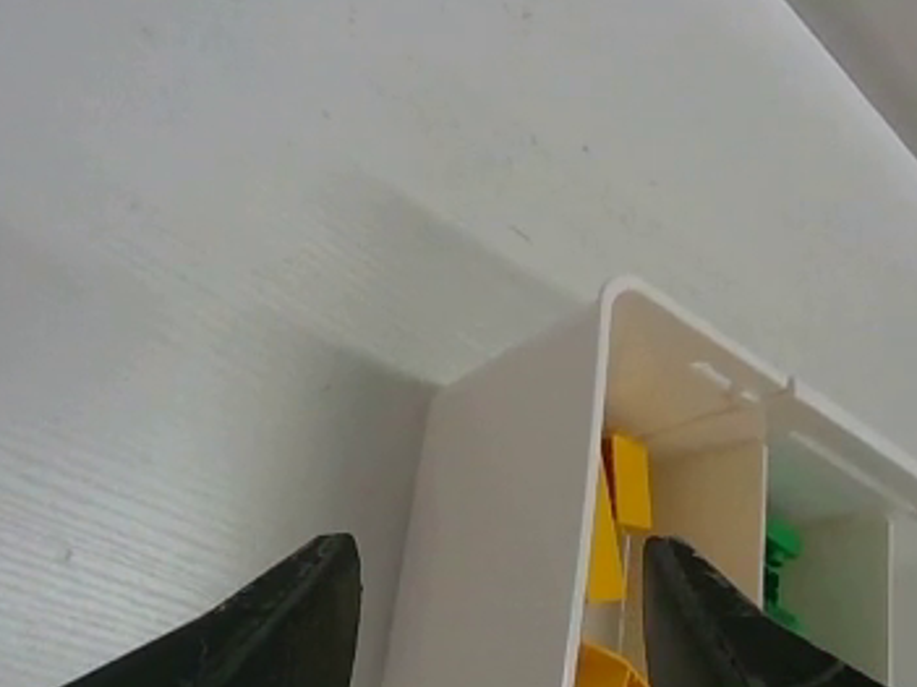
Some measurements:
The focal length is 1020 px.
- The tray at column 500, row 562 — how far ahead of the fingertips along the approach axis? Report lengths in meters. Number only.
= 0.067
